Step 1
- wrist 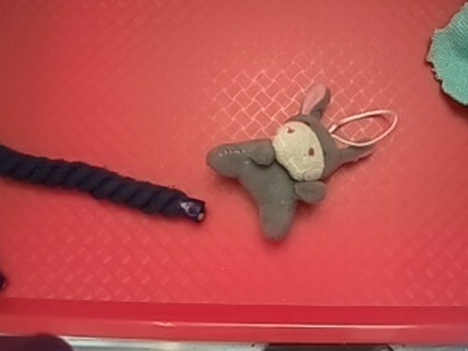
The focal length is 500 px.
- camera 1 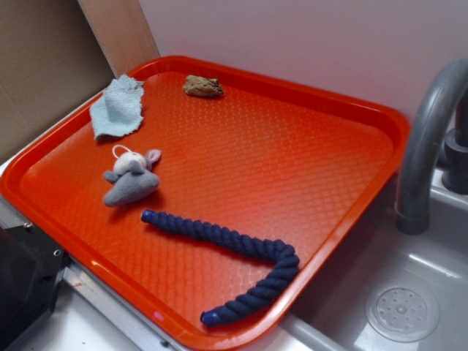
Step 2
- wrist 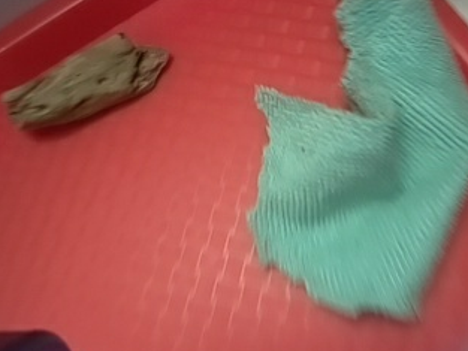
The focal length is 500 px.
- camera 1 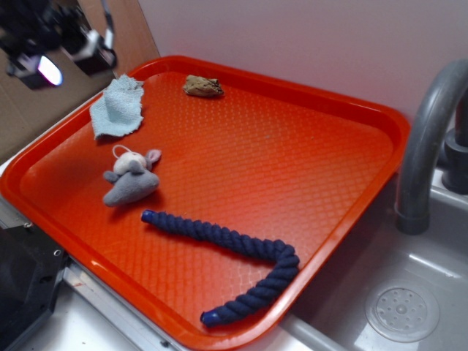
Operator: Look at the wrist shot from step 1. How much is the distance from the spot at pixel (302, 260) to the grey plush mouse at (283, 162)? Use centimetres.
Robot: 6.5 centimeters
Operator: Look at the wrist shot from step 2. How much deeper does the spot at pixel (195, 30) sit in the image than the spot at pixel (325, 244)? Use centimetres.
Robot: 4.3 centimeters
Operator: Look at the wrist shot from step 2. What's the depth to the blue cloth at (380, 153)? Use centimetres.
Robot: 15.8 centimeters
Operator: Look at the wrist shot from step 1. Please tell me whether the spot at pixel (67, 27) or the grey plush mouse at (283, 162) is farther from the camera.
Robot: the spot at pixel (67, 27)
